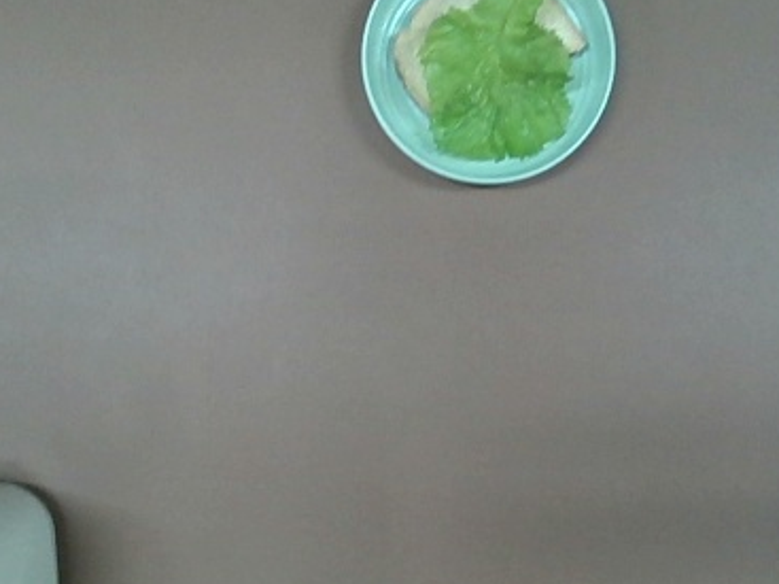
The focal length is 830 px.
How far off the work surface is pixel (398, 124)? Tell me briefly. Pixel (398, 124) is 0.6 inches above the work surface.
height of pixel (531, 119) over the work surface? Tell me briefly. Pixel (531, 119) is 0.8 inches above the work surface.
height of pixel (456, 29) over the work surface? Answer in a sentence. Measured up from the work surface, pixel (456, 29) is at 1.7 inches.
